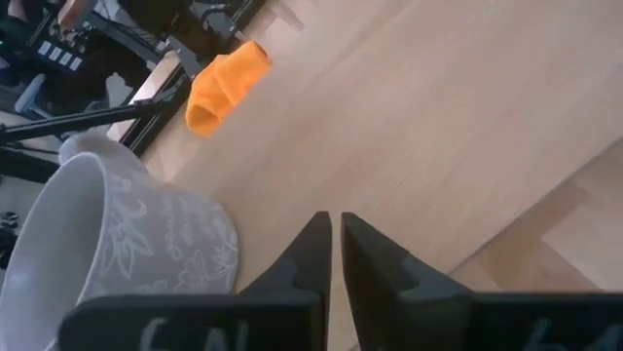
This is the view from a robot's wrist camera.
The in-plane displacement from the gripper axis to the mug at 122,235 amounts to 9.9 centimetres left and 2.3 centimetres down.
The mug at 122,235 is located 10.7 centimetres from the end effector's fingertips.
